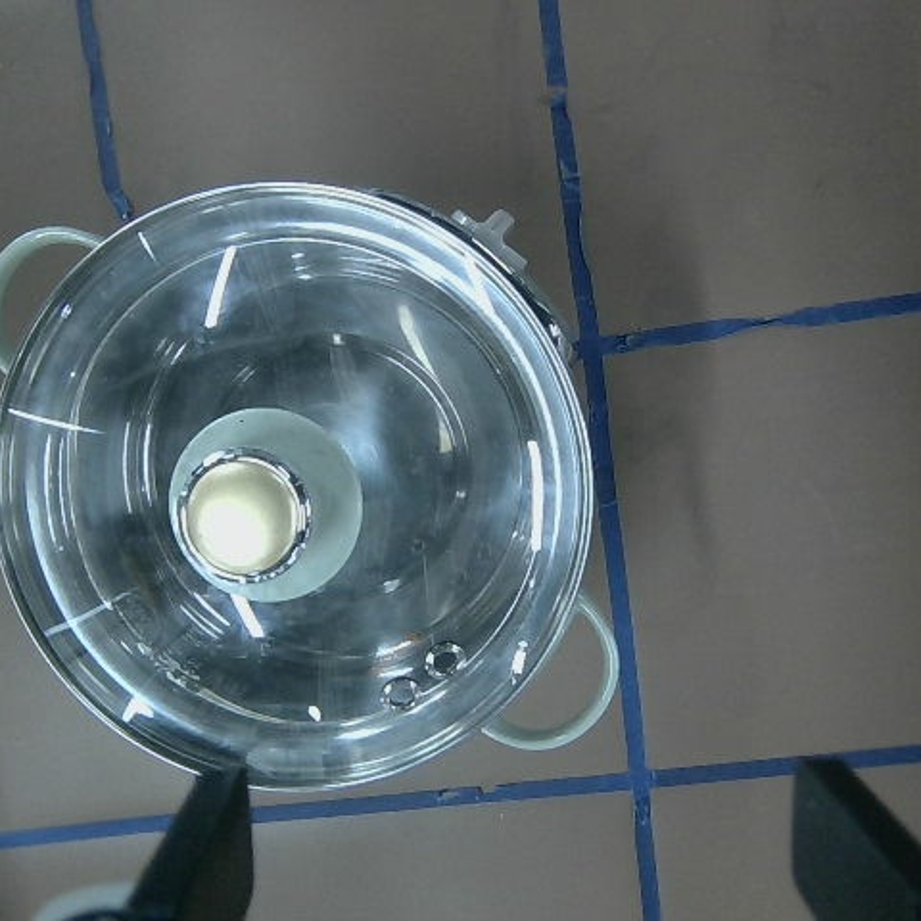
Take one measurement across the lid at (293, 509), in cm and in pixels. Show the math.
Actual size ≈ 23.4 cm
Opposite edges: (252, 185), (330, 789)
Size in the image = √((330 − 252)² + (789 − 185)²) = 609 px
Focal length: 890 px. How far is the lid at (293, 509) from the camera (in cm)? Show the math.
Distance = focal length × actual size / size in the image = 890 × 23.4 / 609 = 34.2 cm
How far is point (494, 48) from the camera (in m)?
0.456
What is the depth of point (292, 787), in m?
0.348
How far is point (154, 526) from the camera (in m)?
0.380
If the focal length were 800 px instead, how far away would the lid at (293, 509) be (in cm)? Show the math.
Distance = focal length × actual size / size in the image = 800 × 23.4 / 609 = 30.7 cm
